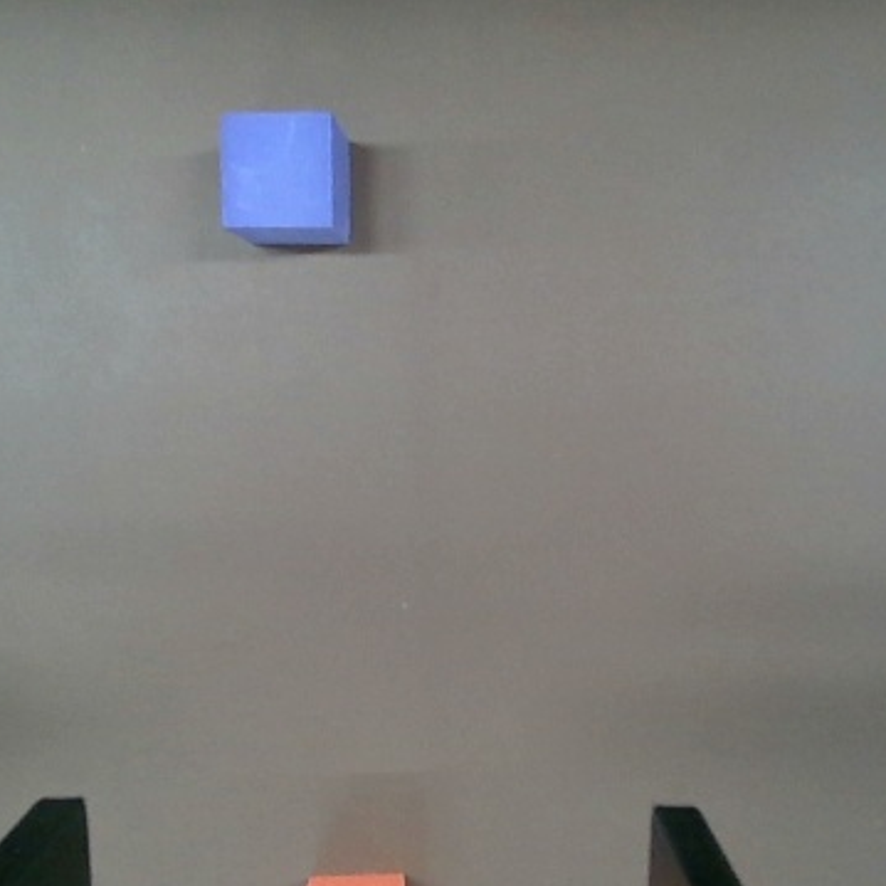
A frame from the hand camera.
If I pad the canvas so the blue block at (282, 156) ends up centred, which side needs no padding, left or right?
Right.
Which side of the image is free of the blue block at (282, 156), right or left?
Right.
